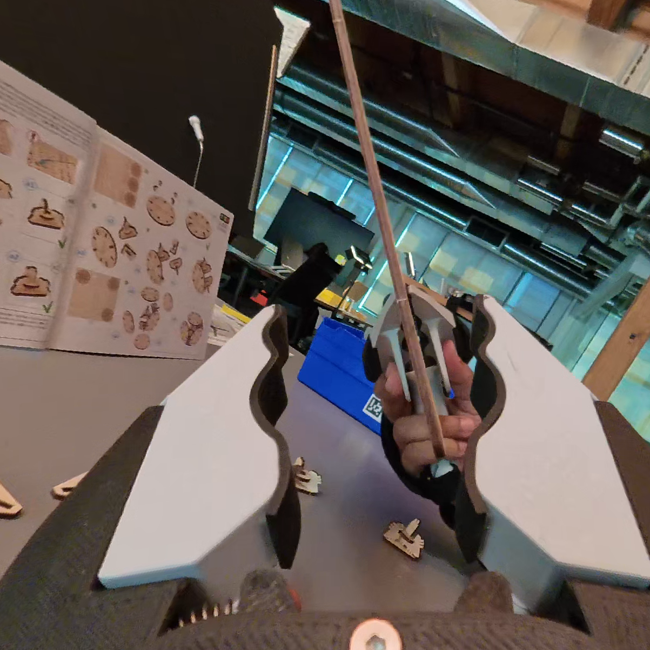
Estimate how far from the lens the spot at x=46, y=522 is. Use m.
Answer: Around 0.073 m.
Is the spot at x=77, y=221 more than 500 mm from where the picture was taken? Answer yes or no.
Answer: no
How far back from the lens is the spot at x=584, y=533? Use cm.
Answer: 6.0 cm or so.
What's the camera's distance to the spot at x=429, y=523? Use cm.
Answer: The spot at x=429, y=523 sits about 39.8 cm away.
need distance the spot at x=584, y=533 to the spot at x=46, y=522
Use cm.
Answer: Somewhere around 8.4 cm.
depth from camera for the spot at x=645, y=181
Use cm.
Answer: Estimated at 346.0 cm.
